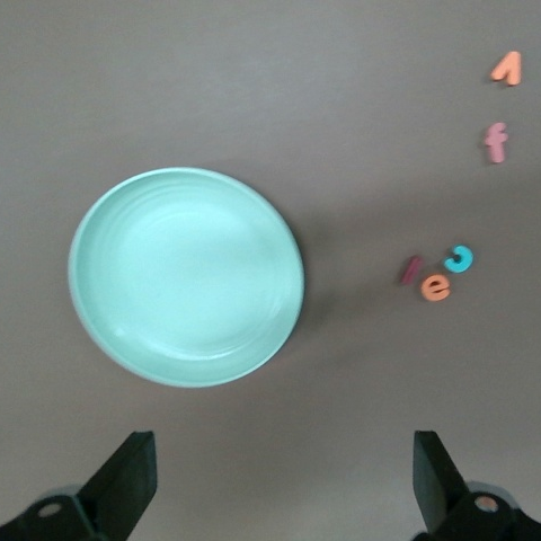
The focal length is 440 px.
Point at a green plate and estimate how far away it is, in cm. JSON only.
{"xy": [186, 264], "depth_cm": 39.0}
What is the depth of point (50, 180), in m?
0.37
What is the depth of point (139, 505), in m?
0.14
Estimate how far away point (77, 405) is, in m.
0.43
